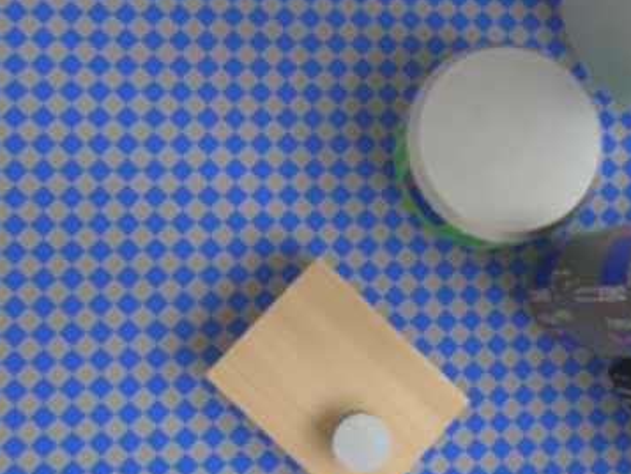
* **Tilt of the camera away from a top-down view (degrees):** 7
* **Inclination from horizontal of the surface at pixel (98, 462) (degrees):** 0
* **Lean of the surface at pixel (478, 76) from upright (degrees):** 90
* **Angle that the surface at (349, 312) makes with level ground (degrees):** 0
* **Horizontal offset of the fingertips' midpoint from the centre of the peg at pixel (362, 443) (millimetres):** 4
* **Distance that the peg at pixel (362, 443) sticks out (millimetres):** 9
